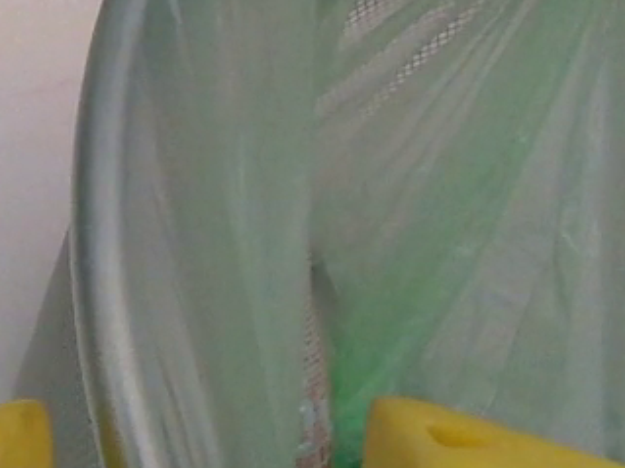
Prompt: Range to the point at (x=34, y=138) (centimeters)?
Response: Approximately 39.6 centimeters

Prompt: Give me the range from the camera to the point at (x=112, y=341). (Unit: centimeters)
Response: Approximately 9.2 centimeters

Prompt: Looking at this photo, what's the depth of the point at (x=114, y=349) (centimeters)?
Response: Approximately 9.2 centimeters

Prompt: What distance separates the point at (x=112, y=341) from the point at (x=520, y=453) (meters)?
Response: Approximately 0.046 meters

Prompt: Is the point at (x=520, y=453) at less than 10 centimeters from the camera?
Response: Yes

